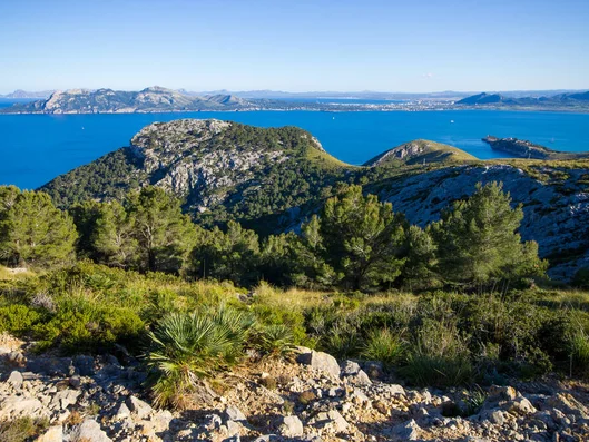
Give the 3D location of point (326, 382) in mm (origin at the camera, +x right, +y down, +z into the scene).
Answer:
(491, 2459, 5678)

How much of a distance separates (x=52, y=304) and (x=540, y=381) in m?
8.78

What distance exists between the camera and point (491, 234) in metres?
18.0

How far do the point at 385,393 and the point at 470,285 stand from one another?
1521 centimetres

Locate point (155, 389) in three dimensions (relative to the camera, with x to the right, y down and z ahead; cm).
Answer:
(-178, 216, 476)

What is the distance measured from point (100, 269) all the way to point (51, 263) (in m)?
18.0

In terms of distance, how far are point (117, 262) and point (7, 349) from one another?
871 inches

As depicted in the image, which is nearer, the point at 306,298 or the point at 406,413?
the point at 406,413

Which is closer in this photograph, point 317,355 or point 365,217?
point 317,355

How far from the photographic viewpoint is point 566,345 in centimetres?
633

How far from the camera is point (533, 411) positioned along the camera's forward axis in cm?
467

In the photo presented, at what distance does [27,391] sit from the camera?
4.84 m

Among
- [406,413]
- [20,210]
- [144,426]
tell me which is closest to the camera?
[144,426]

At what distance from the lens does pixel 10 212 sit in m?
24.4

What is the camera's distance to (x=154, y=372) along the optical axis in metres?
5.02

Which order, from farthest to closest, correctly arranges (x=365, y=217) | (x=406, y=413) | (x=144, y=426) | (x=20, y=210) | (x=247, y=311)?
1. (x=20, y=210)
2. (x=365, y=217)
3. (x=247, y=311)
4. (x=406, y=413)
5. (x=144, y=426)

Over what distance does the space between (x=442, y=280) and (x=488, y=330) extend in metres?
12.9

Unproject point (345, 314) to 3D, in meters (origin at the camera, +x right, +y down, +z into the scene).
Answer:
(1.19, 2.19, 8.71)

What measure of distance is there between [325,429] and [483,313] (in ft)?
14.9

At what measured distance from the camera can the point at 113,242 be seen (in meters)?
26.1

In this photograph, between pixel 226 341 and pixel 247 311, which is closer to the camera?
pixel 226 341

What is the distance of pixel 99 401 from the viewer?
4.73 meters

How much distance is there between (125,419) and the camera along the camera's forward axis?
435 centimetres
